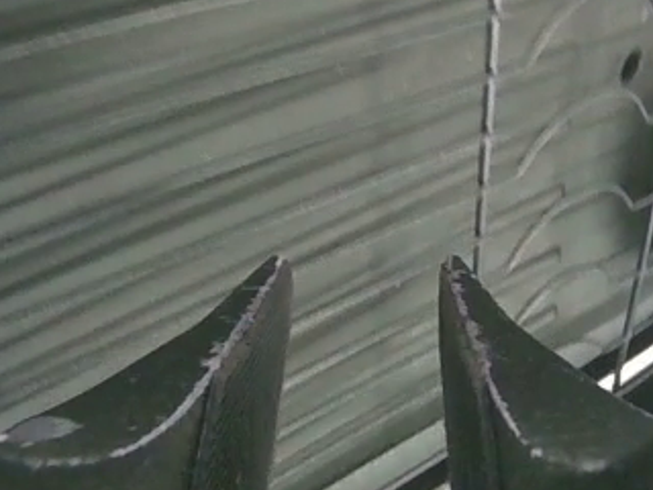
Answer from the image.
Query: Give me the difference in range between the spot at (133,327) and the ribbed tray floor @ (141,82), the first being farther.
Result: I'd say 0.031 m.
Query: Give me the difference in range between the spot at (400,192) and the spot at (49,433), the first being farther.
Result: I'd say 0.182 m.
Query: Give me the difference in range between the spot at (541,186) and the spot at (90,425), the first being farther.
Result: I'd say 0.222 m.
Query: Give me the difference in range between the spot at (292,450) and the spot at (196,182), the first being farther.
Result: I'd say 0.069 m.
Query: Work out how far the spot at (541,186) is from the spot at (90,425).
Result: Just about 0.248 m.
Query: The ribbed tray floor @ (141,82) is how far from the spot at (196,182)?
Result: About 0.032 m.
